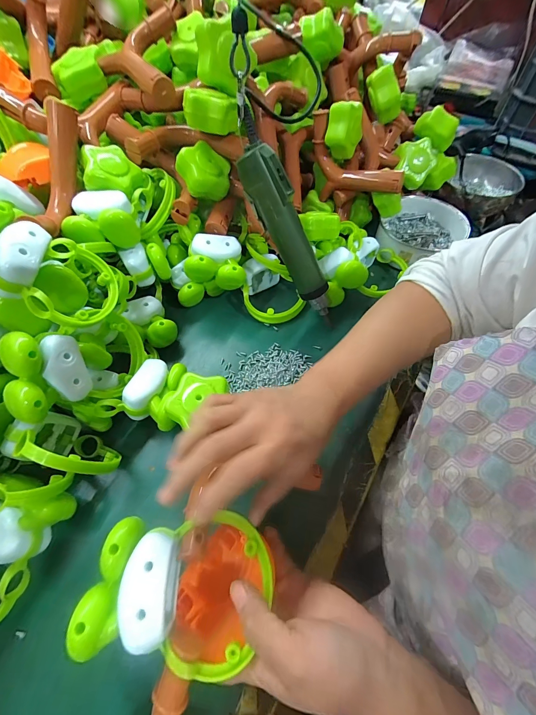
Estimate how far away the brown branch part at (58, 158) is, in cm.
34.4
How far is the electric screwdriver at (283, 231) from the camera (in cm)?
40.2
